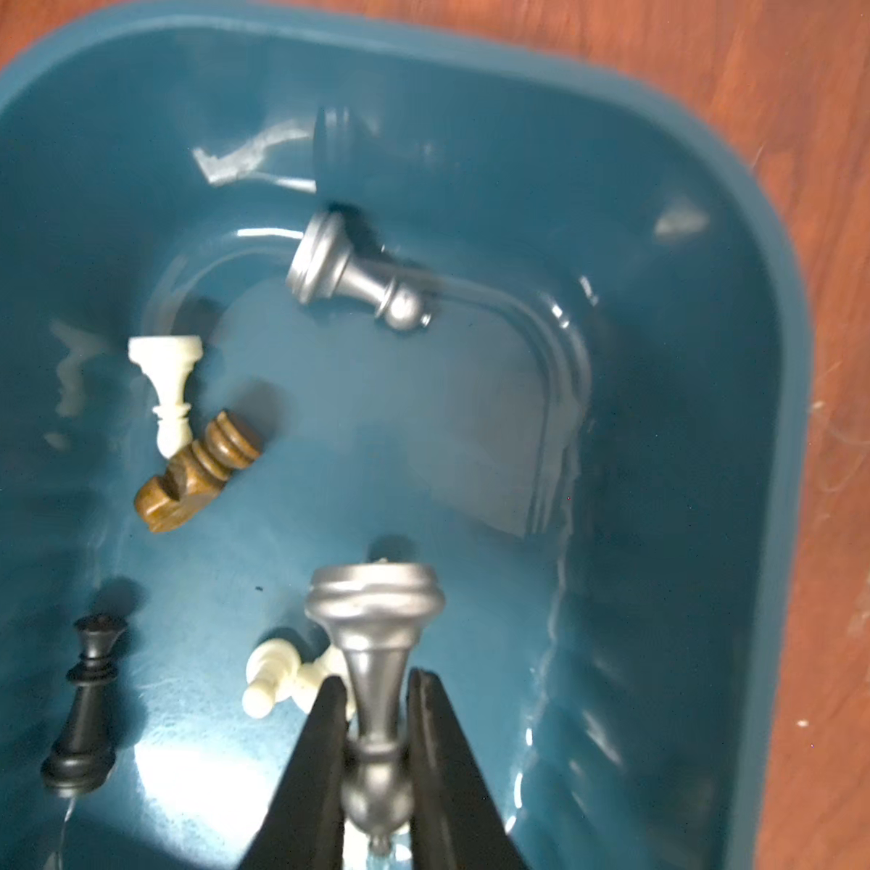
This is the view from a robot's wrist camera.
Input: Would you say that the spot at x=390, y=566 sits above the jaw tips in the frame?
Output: yes
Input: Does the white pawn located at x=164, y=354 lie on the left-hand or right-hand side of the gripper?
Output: left
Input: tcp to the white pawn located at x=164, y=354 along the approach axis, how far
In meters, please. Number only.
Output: 0.068
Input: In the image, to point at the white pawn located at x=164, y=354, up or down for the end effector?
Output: up
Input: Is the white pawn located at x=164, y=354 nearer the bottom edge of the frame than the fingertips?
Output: no
